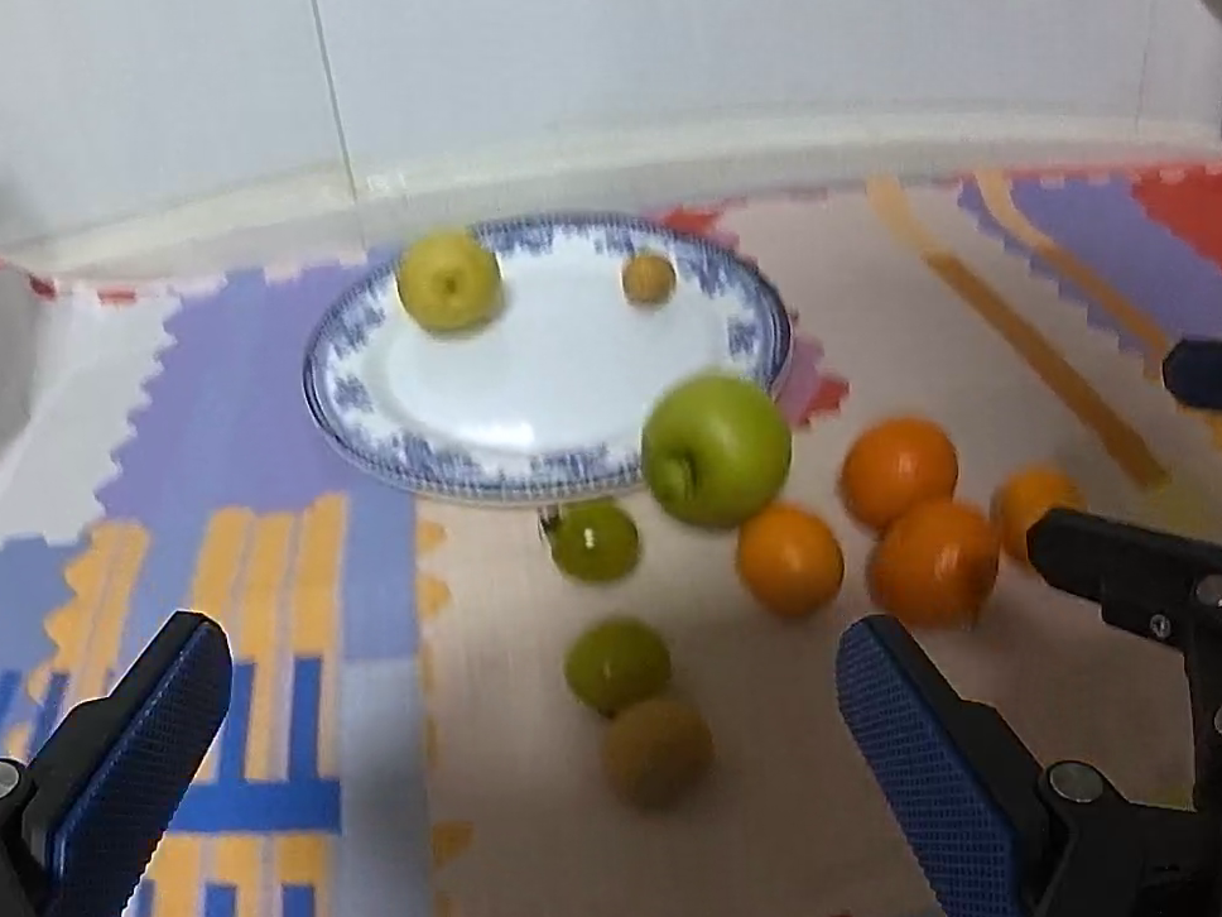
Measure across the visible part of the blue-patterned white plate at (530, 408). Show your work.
Physical span: about 21.5 cm
Edges: (304, 381), (789, 335)
Apparent span = sqrt((789 - 304)^2 + (381 - 335)^2) = 487 px
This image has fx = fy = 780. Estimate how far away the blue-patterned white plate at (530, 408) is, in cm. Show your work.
Distance = focal length * physical span / apparent span = 780 * 21.5 / 487 = 34.4 cm
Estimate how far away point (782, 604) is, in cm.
22.0
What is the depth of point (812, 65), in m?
0.415
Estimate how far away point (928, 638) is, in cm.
21.2
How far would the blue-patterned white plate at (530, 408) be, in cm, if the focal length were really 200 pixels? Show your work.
Distance = focal length * physical span / apparent span = 200 * 21.5 / 487 = 8.8 cm
